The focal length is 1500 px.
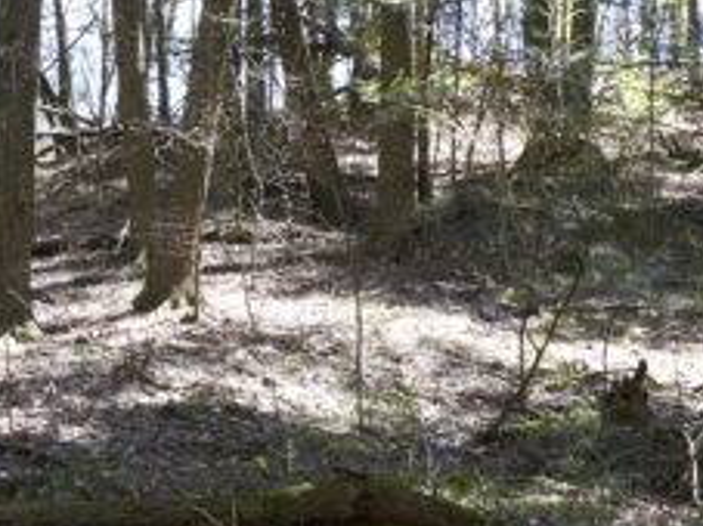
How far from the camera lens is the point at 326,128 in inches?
703

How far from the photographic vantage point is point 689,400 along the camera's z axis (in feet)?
50.2

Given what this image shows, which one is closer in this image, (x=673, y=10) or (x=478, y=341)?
(x=478, y=341)

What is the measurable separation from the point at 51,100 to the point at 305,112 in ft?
22.7

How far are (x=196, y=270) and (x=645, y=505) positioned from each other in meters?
5.58

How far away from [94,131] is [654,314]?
7546 mm

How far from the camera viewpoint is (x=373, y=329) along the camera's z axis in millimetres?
16162

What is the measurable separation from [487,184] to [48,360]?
324 inches

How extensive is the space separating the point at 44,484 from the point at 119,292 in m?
6.03

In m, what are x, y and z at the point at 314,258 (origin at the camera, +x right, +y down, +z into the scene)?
(-0.48, -0.05, 19.05)

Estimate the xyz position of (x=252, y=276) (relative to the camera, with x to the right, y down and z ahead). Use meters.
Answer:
(-1.19, 0.17, 17.89)

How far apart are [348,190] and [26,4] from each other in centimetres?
776

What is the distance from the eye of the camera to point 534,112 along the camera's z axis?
45.9 feet

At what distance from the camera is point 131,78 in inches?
662

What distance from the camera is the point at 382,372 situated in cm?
1500

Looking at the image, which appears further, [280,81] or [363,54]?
[363,54]

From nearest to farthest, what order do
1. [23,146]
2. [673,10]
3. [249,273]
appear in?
[23,146] < [249,273] < [673,10]

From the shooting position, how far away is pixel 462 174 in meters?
21.7

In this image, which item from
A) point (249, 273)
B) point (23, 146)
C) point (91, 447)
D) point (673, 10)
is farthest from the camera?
point (673, 10)

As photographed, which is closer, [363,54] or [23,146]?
[23,146]

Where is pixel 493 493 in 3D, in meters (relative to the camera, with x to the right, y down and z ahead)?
(1.15, 1.87, 12.06)

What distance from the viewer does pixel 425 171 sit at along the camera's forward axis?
67.4 feet

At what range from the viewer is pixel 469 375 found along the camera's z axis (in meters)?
15.4
